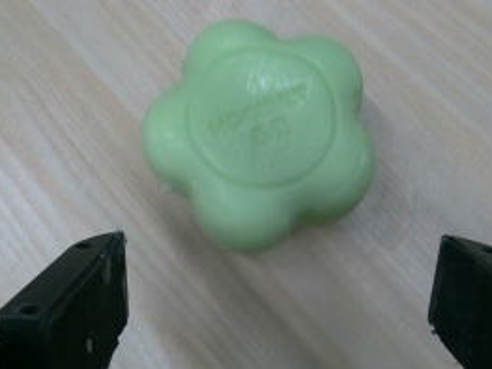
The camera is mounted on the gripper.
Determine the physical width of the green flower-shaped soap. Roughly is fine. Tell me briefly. Around 6 centimetres across.
